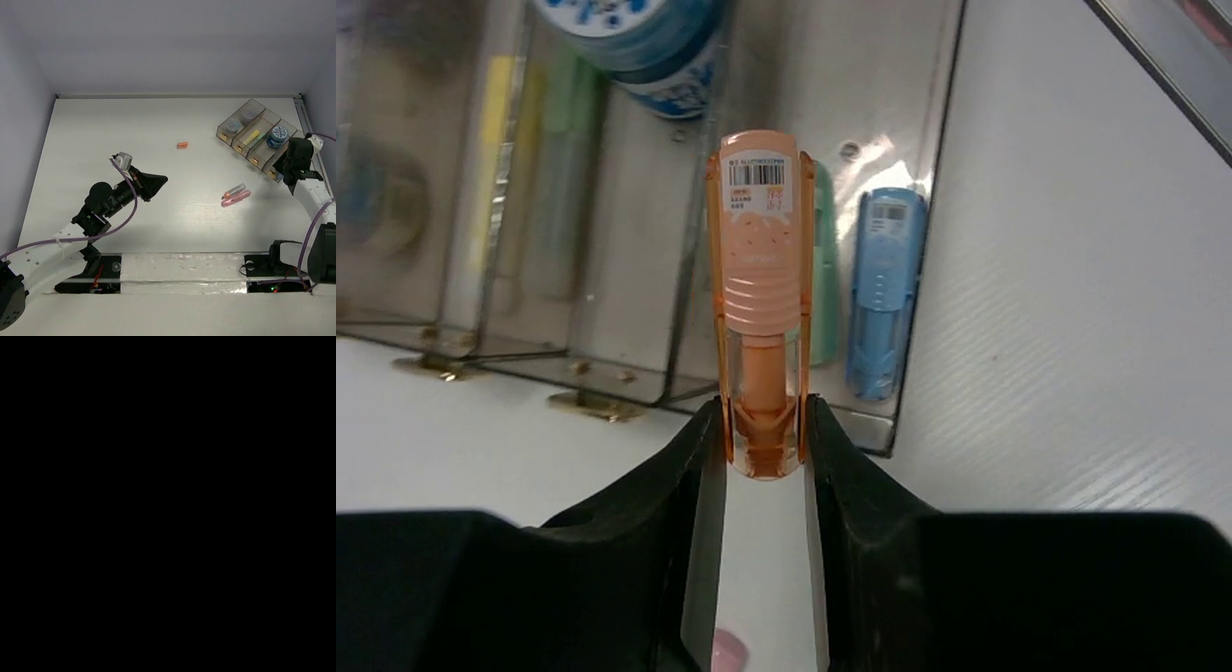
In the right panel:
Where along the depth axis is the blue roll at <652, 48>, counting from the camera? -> roughly 193 millimetres
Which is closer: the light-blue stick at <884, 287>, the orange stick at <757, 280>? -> the orange stick
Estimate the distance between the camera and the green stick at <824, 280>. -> roughly 234 millimetres
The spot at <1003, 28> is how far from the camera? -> roughly 228 millimetres
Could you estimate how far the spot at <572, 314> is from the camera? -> roughly 268 millimetres
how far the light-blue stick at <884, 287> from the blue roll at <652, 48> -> roughly 123 millimetres
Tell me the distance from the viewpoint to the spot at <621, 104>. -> roughly 262 millimetres
